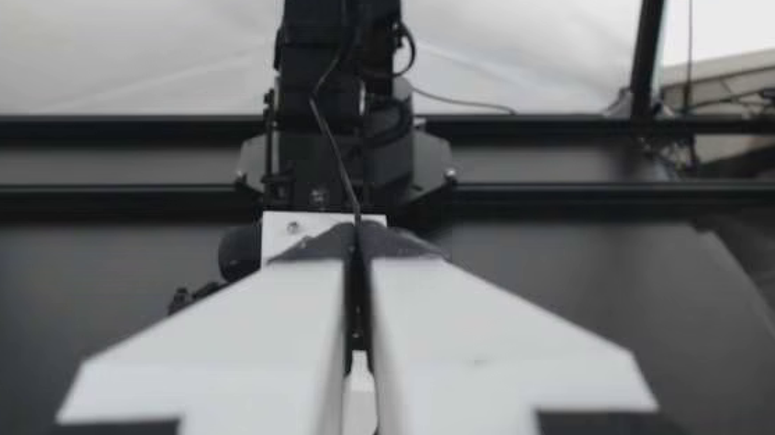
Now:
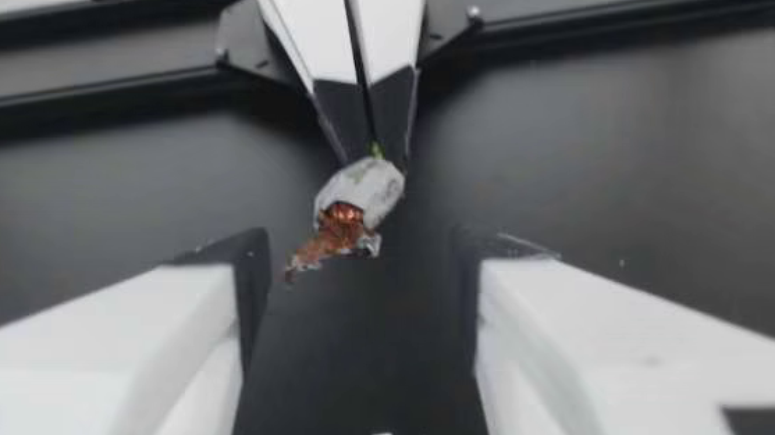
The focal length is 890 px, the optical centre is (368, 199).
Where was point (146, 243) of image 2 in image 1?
[165, 319]
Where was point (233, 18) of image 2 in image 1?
[252, 149]
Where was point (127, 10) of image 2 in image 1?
[160, 129]
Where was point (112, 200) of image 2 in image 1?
[137, 281]
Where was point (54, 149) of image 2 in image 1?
[90, 234]
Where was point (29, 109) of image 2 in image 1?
[72, 198]
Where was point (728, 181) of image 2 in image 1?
[636, 332]
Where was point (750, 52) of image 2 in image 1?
[668, 237]
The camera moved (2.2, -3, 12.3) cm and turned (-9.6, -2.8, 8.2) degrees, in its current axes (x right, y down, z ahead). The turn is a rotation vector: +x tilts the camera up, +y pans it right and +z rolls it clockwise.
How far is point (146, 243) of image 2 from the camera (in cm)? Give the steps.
Match in image 1: (165, 319)
Lens distortion: small
Without the rotation = (165, 319) rotated by (9.6, 2.8, -8.2) degrees = (220, 193)
Parallax in x = 220 - 146 = 74 px
Pixels from centre = 220 - 368 = -148 px
Depth = (focal length * move right - pixels from centre * move ahead) / parallax = (890 * 2.2 - (-148) * 12.3) / 74 = (1958 - (-1820.4)) / 74 = 3778.4 / 74 = 51.1 cm
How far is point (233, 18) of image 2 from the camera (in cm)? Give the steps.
Match in image 1: (252, 149)
Lens distortion: small
Without the rotation = (252, 149) rotated by (9.6, 2.8, -8.2) degrees = (277, 12)
Parallax in x = 277 - 233 = 44 px
Pixels from centre = 277 - 368 = -91 px
Depth = (focal length * move right - pixels from centre * move ahead) / parallax = (890 * 2.2 - (-91) * 12.3) / 44 = (1958 - (-1119.3)) / 44 = 3077.3 / 44 = 69.9 cm
